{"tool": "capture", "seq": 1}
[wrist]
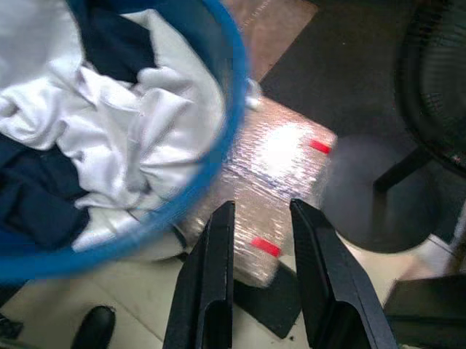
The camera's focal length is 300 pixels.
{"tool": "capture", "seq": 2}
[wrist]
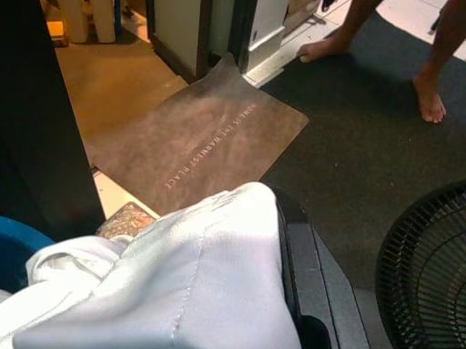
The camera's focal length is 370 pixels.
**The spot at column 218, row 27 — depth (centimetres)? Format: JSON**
{"result_cm": 102.3}

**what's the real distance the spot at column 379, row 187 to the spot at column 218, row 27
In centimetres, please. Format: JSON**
{"result_cm": 62.8}

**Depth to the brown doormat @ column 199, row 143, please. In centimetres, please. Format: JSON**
{"result_cm": 101.8}

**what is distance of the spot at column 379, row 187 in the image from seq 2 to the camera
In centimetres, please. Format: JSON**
{"result_cm": 100.8}

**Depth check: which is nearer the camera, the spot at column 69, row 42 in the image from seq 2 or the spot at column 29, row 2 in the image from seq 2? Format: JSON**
{"result": "spot at column 29, row 2 in the image from seq 2"}

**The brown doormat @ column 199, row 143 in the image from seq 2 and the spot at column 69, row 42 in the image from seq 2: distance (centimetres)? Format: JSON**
{"result_cm": 60.3}

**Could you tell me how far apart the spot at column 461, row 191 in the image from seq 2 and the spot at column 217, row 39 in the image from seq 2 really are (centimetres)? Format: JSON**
{"result_cm": 84.6}

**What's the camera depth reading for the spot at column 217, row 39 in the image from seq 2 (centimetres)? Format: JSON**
{"result_cm": 105.7}

